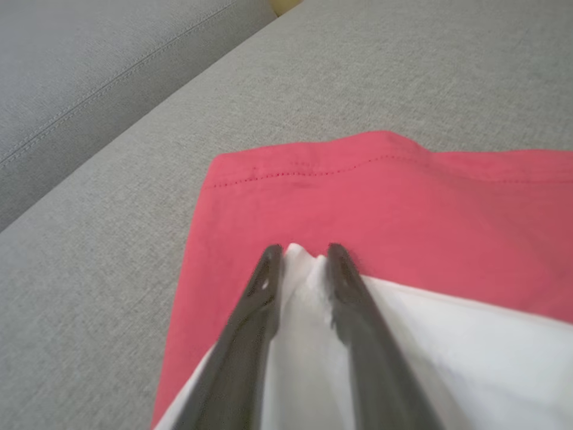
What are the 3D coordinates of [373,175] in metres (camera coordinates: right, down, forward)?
(0.034, -0.016, 0.113)

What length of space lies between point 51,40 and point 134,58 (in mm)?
149

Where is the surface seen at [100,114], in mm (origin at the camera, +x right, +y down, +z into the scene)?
(-224, -121, 364)

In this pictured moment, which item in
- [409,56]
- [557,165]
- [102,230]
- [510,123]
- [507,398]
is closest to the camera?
[507,398]

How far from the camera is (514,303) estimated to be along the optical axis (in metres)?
0.08

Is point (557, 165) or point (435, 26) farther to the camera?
point (435, 26)

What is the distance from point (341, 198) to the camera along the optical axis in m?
0.11

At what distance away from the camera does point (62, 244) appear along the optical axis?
0.508 ft

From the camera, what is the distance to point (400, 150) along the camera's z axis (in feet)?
0.39

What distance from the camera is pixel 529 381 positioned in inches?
2.59

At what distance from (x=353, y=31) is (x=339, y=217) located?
18.2 cm

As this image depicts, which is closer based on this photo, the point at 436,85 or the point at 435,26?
the point at 436,85

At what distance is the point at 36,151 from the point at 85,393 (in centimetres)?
33.9

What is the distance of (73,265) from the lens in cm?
14.3

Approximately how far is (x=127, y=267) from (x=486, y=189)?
0.502ft

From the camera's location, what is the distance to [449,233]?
92 mm

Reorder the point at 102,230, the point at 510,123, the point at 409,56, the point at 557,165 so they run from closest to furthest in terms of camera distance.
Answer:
the point at 557,165
the point at 510,123
the point at 102,230
the point at 409,56

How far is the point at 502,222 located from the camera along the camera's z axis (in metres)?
0.09

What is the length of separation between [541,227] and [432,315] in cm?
4.8

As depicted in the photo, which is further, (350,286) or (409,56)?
(409,56)

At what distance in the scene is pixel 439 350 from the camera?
0.247ft

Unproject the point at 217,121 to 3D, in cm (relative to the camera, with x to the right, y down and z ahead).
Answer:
(-4.3, -5.8, 18.7)
